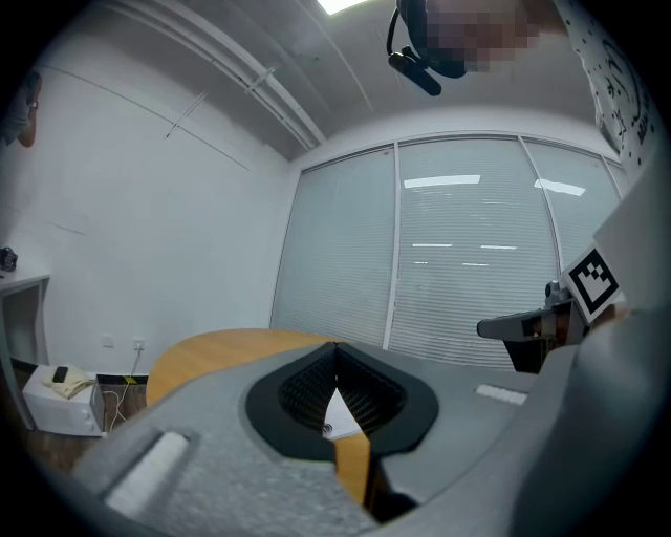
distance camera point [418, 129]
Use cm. 100.7 centimetres
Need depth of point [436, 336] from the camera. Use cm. 73.9 centimetres
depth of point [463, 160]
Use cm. 80.3 centimetres
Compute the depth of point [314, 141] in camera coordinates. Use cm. 171.9 centimetres
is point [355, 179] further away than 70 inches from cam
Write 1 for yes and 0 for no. 0
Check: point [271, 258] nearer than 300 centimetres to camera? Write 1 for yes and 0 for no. 1
